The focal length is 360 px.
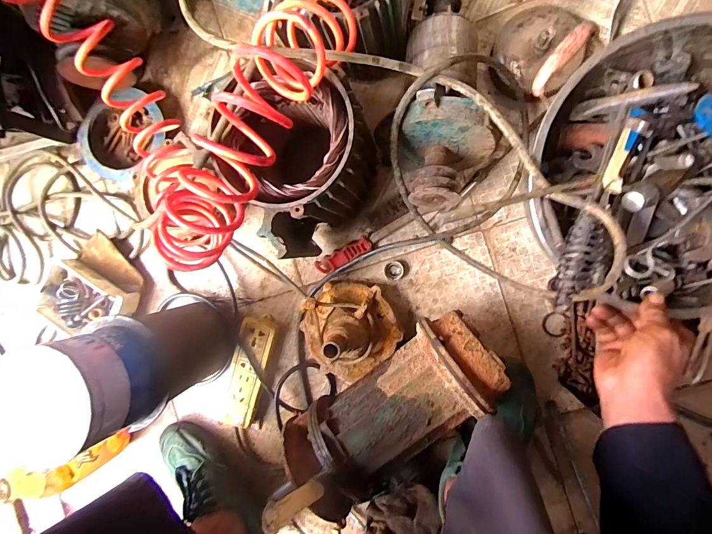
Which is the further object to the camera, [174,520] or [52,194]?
[52,194]

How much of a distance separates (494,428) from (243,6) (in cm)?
71.3

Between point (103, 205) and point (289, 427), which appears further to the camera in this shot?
point (103, 205)

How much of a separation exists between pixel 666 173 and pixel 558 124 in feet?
0.440

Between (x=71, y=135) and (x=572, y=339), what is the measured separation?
2.950 ft

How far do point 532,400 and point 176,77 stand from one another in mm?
785

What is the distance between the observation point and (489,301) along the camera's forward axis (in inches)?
22.27

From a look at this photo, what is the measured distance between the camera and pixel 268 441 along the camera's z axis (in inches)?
25.25

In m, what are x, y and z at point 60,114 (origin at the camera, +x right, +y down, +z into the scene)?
(-0.467, -0.241, 0.572)

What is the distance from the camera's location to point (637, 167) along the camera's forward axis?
40.6cm

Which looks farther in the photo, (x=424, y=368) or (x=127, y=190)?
(x=127, y=190)

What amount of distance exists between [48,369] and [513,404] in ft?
3.136

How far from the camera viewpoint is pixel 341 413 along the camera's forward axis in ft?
1.608

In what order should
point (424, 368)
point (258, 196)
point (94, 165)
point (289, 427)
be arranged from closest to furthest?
point (258, 196)
point (424, 368)
point (289, 427)
point (94, 165)

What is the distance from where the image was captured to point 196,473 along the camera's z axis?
23.22 inches

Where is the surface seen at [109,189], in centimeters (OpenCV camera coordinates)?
(-45.1, -14.2, 66.5)

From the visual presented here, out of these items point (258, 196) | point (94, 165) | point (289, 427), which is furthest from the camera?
point (94, 165)

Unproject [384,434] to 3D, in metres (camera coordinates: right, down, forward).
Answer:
(0.037, 0.213, 0.462)

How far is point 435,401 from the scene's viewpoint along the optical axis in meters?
0.451

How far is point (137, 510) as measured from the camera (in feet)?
1.555

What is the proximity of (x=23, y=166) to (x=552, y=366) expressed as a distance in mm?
985

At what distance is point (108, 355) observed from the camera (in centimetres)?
40.0

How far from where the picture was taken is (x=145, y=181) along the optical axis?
58.5 centimetres
